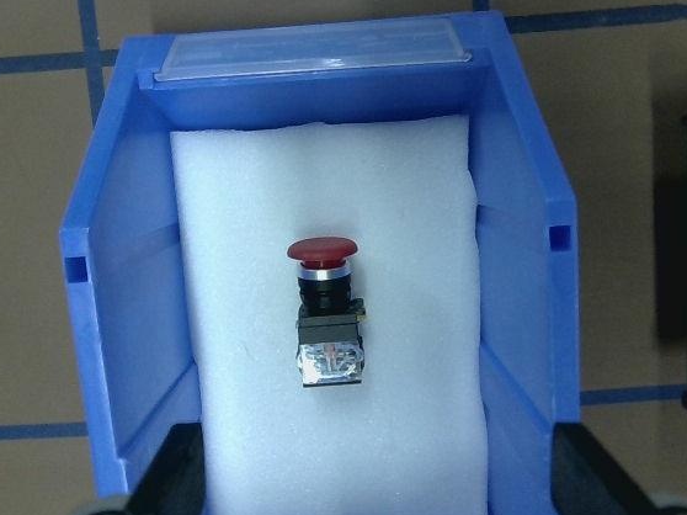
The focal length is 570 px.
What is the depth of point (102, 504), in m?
0.237
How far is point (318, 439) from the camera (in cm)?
34.6
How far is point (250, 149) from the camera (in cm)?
32.5
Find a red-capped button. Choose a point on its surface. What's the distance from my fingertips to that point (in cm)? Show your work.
Where the fingertips would meet: pixel (382, 433), depth ≈ 16.0 cm
Red-capped button: pixel (319, 251), depth ≈ 29.7 cm
Forward = object depth - fingertip depth = 29.7 - 16.0 = 13.7 cm
Right of the fingertips ≈ -2.2 cm
Down from the fingertips ≈ -4.6 cm
Total distance = √(forward² + right² + down²) = √(13.7² + (-2.2)² + (-4.6)²) = 14.6 cm
